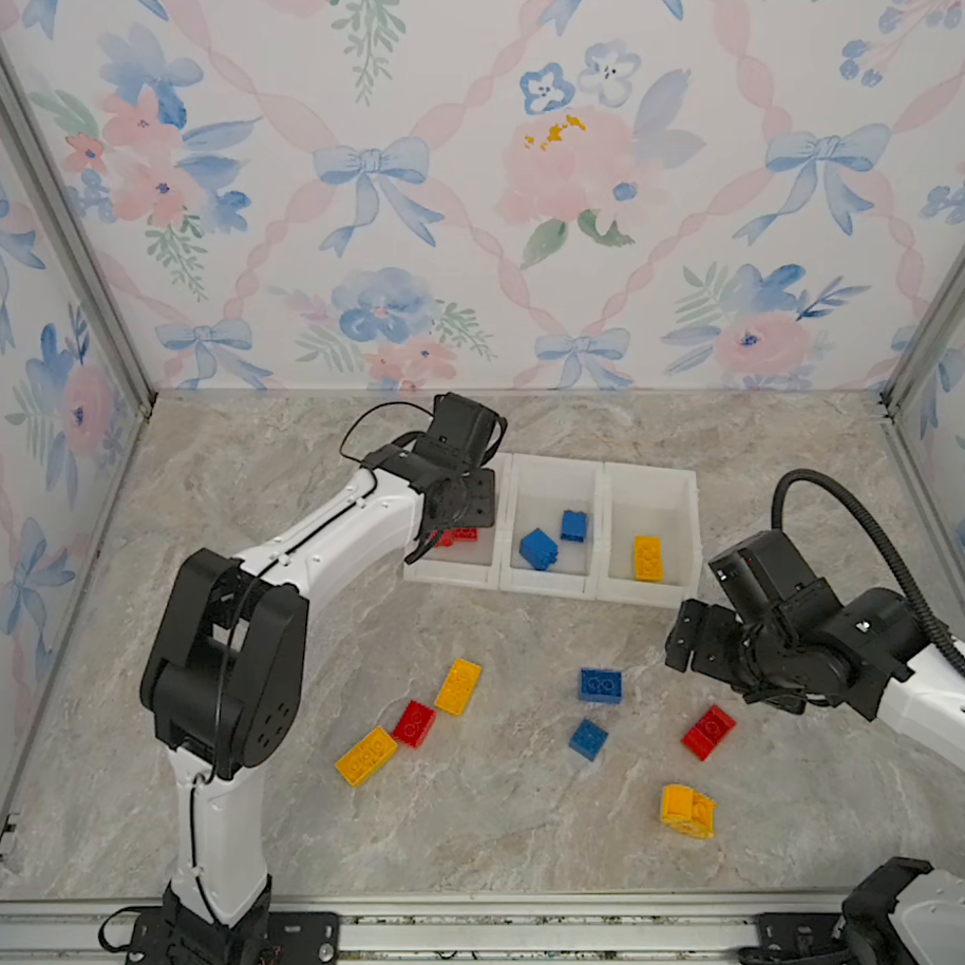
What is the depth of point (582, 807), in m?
0.847
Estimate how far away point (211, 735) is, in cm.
51.7
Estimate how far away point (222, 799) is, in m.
0.557
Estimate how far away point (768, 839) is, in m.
0.829
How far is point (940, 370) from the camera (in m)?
1.173
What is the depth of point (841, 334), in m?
1.182
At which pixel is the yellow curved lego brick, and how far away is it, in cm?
(649, 554), 102.7 cm
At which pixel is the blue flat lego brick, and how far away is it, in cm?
(597, 686), 91.4 cm
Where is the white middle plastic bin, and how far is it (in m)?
(554, 507), 1.088 m
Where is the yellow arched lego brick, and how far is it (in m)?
(682, 808), 0.807 m
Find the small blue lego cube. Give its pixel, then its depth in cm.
(589, 739), 87.3 cm
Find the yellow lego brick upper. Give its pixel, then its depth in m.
(458, 688), 0.911 m
